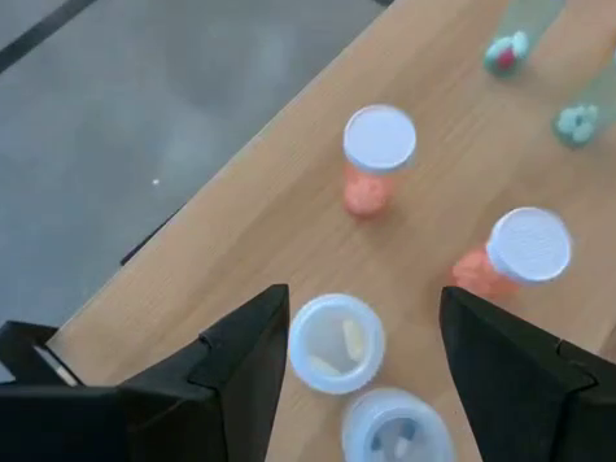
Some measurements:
Q1. Is the surface at (362, 265) nearer the camera than the surface at (184, 158) is? Write 1 for yes and 0 for no.
A1. 1

Q2. What's the distance to the surface at (135, 27) from the camera position?
A2. About 1.46 m.

Q3. Are the camera and the surface at (453, 133) more than 0.4 m apart? Write 1 for yes and 0 for no.
A3. 0

Q4. Camera-to-surface at (171, 101) range?
A4. About 1.37 m.

Q5. Is the surface at (424, 360) farther from the camera than the surface at (169, 90)? Write 1 for yes and 0 for no.
A5. 0

